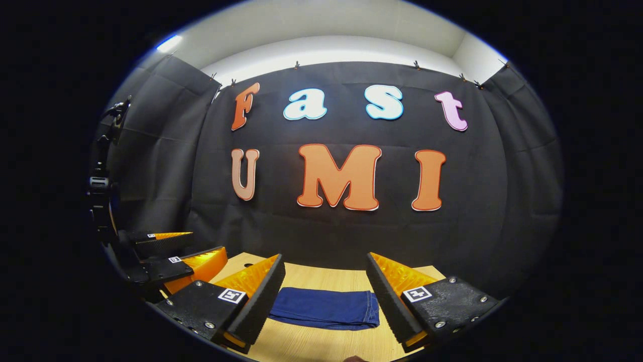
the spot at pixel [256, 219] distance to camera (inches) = 30.8
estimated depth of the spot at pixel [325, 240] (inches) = 28.1
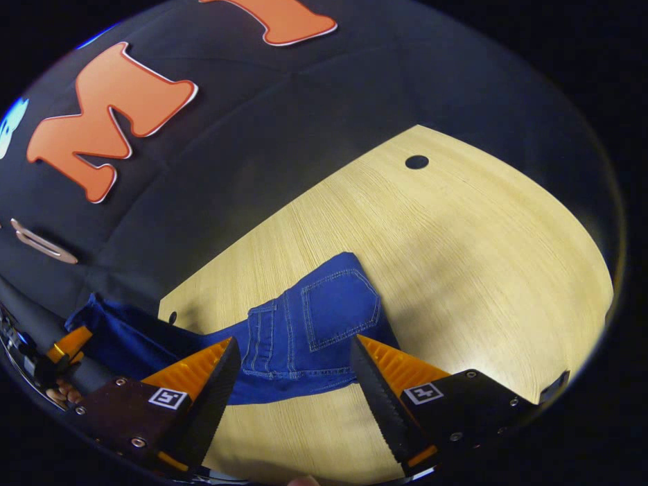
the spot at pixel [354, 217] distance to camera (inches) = 17.4
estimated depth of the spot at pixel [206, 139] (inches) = 13.3
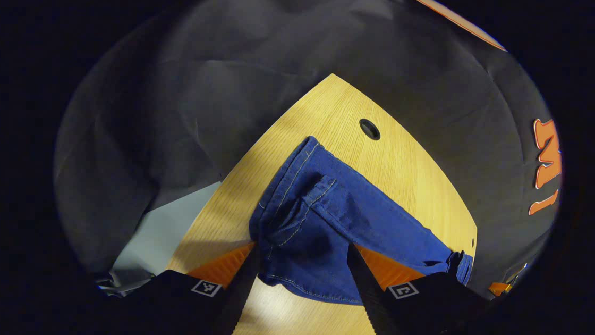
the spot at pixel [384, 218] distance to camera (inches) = 8.9
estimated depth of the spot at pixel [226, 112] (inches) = 17.6
